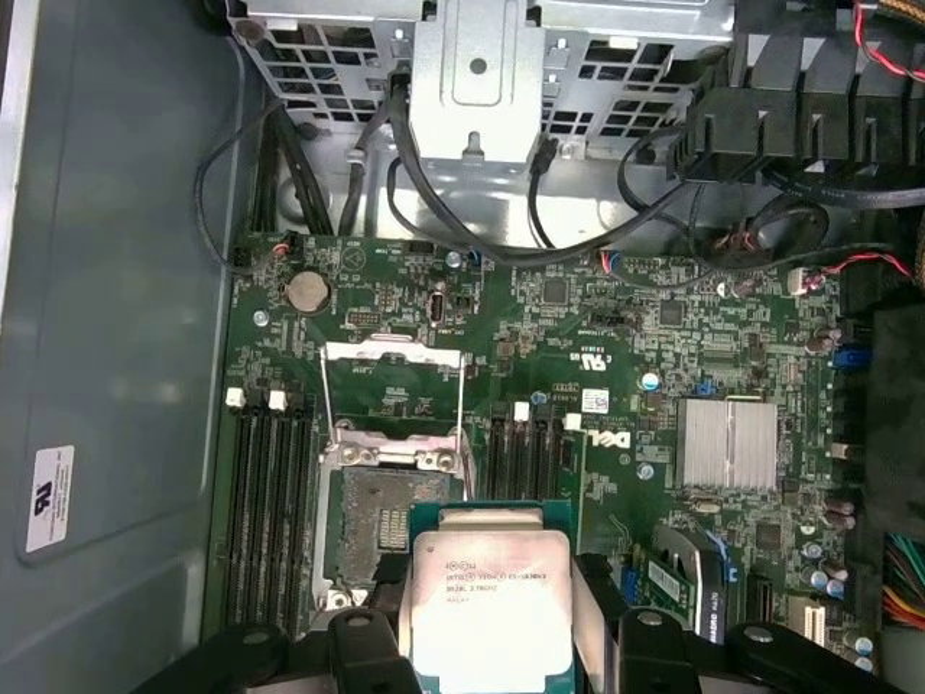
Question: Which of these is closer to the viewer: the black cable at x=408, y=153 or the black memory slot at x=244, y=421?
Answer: black cable

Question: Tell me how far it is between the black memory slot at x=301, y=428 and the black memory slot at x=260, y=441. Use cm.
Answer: 2.1

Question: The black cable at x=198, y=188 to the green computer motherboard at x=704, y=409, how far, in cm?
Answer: 25.2

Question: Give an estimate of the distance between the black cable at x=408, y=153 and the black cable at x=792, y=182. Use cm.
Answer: 14.9

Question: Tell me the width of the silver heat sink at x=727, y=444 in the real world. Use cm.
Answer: 4.6

